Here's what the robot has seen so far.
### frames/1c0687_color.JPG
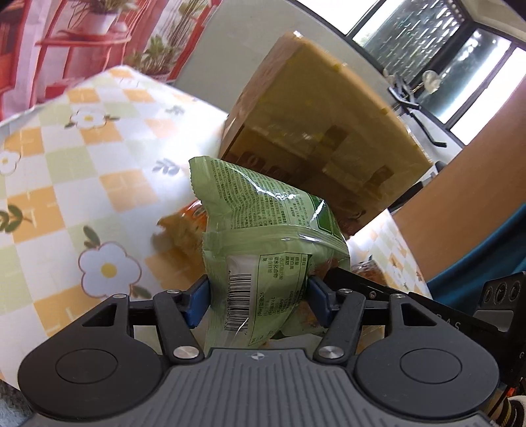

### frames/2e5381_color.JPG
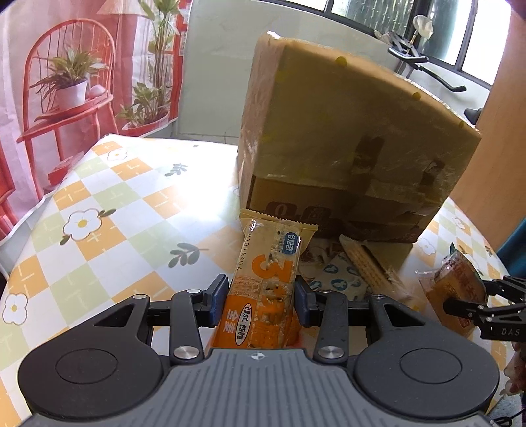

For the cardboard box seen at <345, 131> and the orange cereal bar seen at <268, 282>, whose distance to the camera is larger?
The cardboard box, it's more distant.
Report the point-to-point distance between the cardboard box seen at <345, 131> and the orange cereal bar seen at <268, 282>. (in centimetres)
Looks like 16.1 centimetres.
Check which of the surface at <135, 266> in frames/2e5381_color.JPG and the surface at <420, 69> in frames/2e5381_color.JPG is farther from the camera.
the surface at <420, 69> in frames/2e5381_color.JPG
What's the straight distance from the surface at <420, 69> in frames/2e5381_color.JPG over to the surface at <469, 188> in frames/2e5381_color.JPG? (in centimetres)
Somewhere around 108.1 centimetres.
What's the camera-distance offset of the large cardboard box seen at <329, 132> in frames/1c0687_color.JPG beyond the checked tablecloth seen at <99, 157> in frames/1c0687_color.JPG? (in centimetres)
By about 7.0 centimetres.
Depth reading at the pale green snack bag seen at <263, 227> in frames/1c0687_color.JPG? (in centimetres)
Around 12.3 centimetres.
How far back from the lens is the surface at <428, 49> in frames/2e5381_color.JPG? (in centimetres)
It's about 118.0 centimetres away.
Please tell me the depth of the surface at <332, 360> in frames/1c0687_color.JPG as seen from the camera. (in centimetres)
The camera is 5.7 centimetres from the surface at <332, 360> in frames/1c0687_color.JPG.
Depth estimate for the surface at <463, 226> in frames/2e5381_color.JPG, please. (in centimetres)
Its depth is about 44.6 centimetres.
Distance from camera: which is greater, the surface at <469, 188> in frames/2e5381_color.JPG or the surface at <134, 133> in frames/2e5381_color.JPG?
The surface at <134, 133> in frames/2e5381_color.JPG sits farther back.
